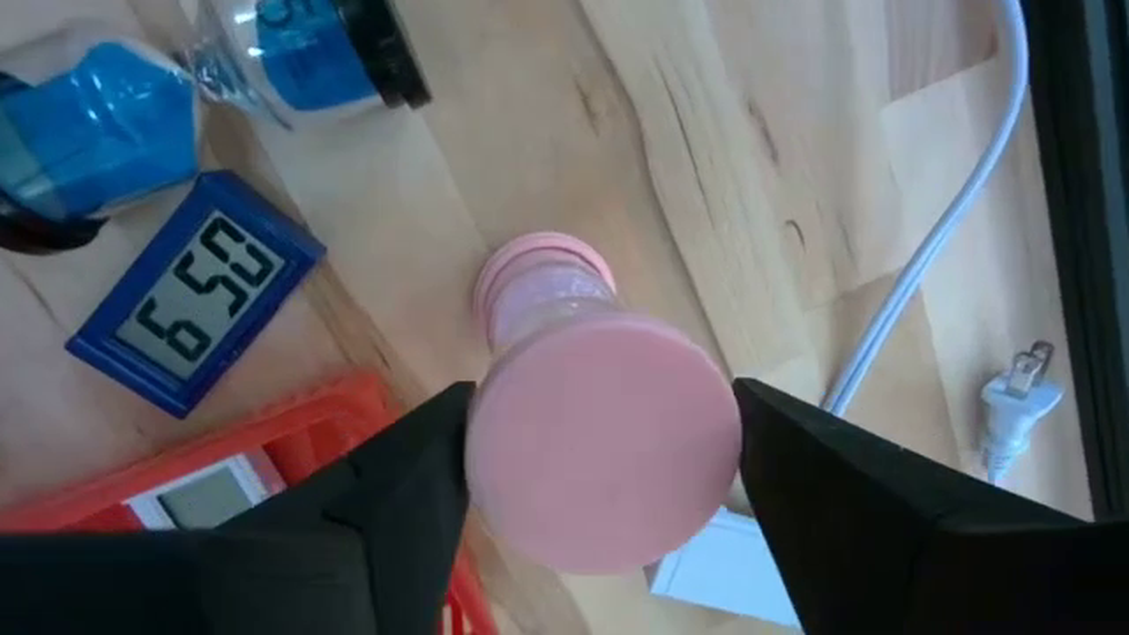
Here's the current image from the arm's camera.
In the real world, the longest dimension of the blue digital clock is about 6.4 centimeters.
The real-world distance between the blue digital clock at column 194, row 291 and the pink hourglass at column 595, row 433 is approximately 12.8 centimeters.
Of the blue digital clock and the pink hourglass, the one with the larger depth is the blue digital clock.
